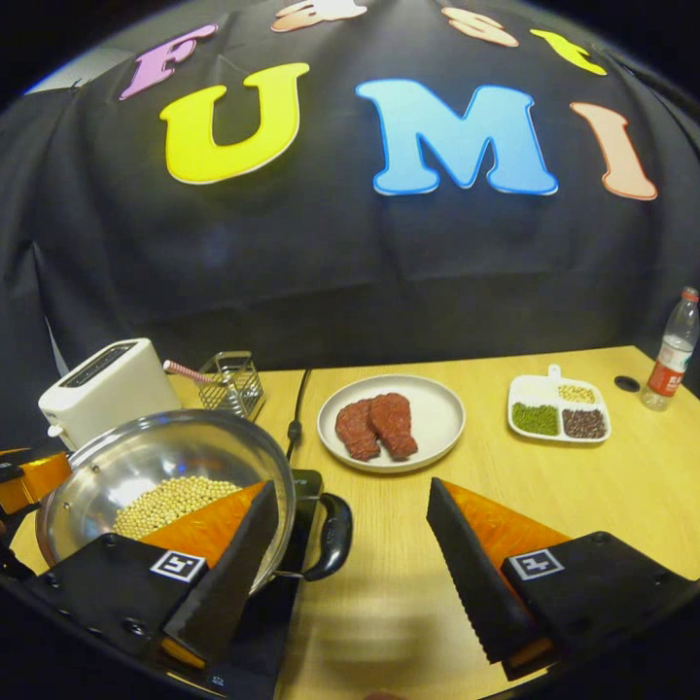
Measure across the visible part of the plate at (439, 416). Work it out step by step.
True size ≈ 20.8 cm
Edge pixels: (317, 423), (464, 423)
Apparent size = 464 - 317 = 147 px
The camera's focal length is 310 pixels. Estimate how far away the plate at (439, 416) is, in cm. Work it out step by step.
Depth = focal length · true size / apparent size = 310 · 20.8 / 147 = 43.9 cm
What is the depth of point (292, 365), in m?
0.672
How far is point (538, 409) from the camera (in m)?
0.403
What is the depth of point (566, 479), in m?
0.288
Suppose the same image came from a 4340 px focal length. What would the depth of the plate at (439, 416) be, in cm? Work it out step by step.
Depth = focal length · true size / apparent size = 4340 · 20.8 / 147 = 614.1 cm
